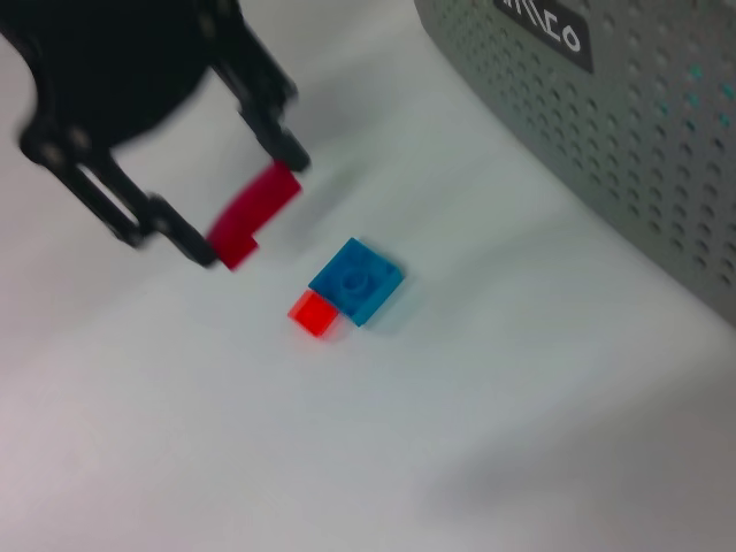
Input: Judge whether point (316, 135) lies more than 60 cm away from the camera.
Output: nope
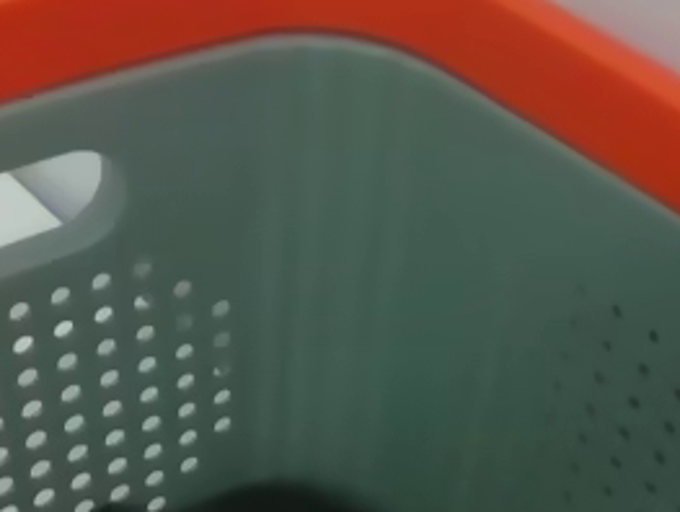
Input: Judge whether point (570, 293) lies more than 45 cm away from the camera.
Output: nope
